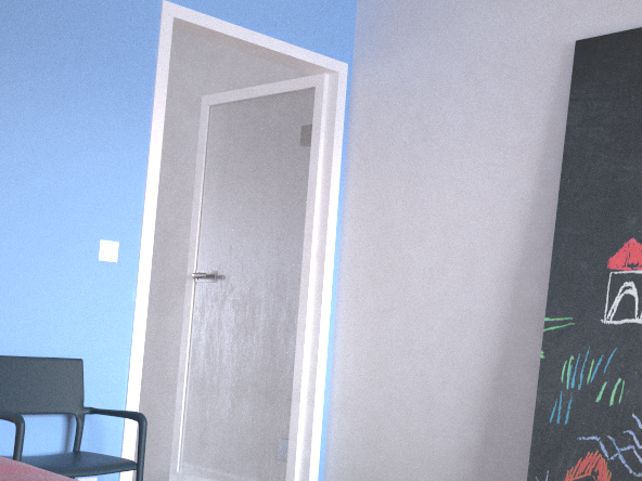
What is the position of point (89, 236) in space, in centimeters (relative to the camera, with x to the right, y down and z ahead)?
(-88, -1, 370)

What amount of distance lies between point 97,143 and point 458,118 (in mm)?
1496

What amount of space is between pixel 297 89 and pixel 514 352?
1.78 meters

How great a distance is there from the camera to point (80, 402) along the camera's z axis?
3.57 metres

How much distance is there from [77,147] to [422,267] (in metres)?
1.51

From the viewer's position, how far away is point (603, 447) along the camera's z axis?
10.4ft

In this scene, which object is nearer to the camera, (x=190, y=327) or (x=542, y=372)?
(x=542, y=372)

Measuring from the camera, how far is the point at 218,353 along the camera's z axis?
4.92 metres

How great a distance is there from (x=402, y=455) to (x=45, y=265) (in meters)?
1.68

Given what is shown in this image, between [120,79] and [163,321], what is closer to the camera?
[120,79]

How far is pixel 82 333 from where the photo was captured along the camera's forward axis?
3669 mm

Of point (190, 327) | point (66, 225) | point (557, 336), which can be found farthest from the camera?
point (190, 327)

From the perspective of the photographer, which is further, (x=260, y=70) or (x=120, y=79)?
(x=260, y=70)

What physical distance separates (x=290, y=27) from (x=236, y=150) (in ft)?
2.79

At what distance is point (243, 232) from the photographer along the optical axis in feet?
16.1

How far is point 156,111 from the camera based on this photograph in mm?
3901

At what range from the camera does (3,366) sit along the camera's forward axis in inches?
134

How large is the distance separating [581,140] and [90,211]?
1.87 m

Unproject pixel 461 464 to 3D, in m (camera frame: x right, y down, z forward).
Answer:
(0.57, 0.91, 3.85)

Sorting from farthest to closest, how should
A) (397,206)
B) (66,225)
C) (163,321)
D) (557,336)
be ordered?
(163,321) > (397,206) > (66,225) > (557,336)

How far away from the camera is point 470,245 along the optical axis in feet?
13.0

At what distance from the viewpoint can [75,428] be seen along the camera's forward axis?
364 cm

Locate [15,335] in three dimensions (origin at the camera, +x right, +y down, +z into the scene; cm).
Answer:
(-109, 34, 350)
